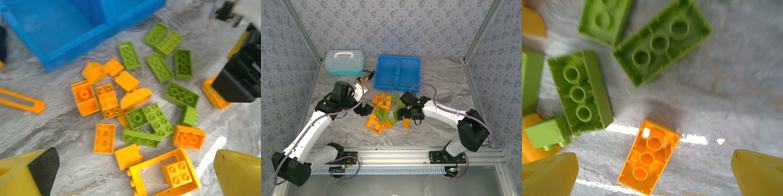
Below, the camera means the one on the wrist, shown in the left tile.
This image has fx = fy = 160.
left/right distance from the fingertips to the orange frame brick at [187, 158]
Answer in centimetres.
Right: 8.6 centimetres.
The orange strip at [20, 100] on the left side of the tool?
Yes.
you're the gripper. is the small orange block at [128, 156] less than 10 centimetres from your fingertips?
No.
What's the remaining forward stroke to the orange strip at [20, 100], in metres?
0.186 metres.
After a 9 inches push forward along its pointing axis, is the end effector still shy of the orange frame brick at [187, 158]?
No.
